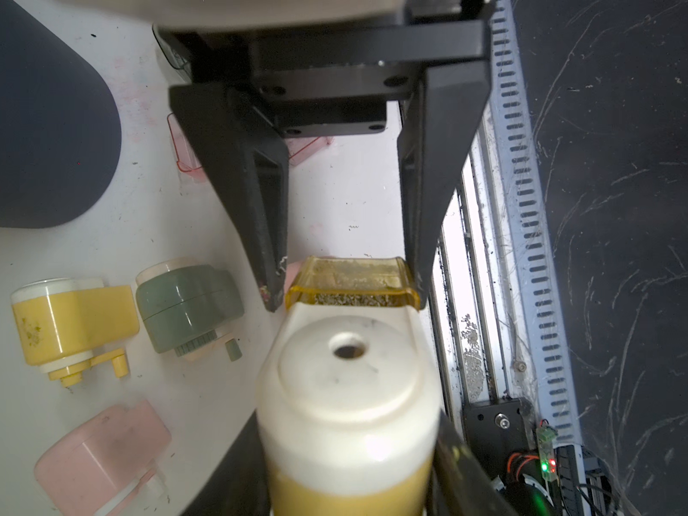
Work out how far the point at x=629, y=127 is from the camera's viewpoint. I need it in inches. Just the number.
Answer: 11.6
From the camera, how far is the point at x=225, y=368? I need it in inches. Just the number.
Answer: 12.3
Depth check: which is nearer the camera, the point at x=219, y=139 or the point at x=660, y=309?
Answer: point at x=219, y=139
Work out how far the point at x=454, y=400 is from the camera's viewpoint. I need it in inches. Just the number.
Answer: 11.9
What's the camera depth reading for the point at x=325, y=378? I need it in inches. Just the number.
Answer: 2.6
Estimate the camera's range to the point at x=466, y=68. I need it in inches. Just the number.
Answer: 3.1
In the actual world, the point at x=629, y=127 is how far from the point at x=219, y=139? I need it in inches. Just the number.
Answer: 16.0
